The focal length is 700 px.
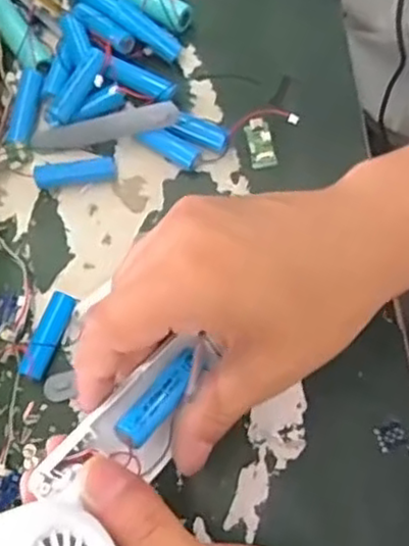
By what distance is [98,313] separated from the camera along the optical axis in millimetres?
270

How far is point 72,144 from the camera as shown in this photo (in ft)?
1.425

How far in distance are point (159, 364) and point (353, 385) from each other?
126 millimetres

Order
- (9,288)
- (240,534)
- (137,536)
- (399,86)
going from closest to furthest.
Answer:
(137,536), (240,534), (9,288), (399,86)

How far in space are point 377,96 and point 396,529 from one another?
75.6cm

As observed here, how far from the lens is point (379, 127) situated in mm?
1036

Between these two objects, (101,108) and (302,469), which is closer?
(302,469)

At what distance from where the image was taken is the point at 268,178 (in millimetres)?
424

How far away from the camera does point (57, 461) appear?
0.897ft

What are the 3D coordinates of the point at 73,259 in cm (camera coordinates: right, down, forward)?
(-7.8, -0.8, 41.8)

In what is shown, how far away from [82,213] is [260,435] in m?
0.168

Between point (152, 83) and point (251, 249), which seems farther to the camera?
point (152, 83)

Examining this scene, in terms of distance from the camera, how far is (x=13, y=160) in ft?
1.403

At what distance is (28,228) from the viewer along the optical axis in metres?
0.424

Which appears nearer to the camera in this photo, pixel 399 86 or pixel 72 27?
pixel 72 27

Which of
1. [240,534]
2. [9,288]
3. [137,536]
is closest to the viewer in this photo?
[137,536]

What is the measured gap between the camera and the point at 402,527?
0.361 metres

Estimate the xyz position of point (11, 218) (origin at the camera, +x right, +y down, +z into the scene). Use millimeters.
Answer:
(-118, -33, 429)

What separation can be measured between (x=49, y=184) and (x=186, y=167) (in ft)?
0.277

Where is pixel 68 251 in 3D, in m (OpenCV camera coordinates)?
(-0.082, -0.013, 0.420)

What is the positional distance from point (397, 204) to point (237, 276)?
0.077 meters

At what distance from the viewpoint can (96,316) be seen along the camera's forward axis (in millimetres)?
270

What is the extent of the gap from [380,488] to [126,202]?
0.711 ft
